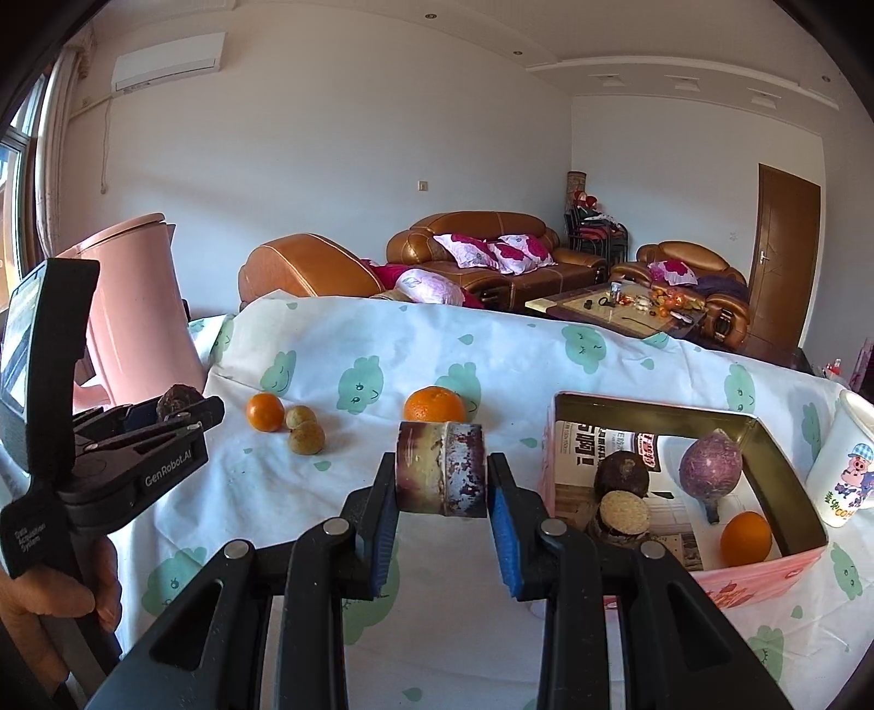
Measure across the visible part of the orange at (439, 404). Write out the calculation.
Real size: about 4.5 cm
Endpoints: (406, 402), (464, 406)
Size in pixels = sqrt((464 - 406)^2 + (406 - 402)^2) = 58 px
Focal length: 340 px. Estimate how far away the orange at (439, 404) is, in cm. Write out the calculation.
Depth = focal length * real size / size in pixels = 340 * 4.5 / 58 = 26.4 cm
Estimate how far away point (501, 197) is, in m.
3.19
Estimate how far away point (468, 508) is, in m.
0.10
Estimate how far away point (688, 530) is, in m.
0.16
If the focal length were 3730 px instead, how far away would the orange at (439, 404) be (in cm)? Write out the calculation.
Depth = focal length * real size / size in pixels = 3730 * 4.5 / 58 = 289.4 cm
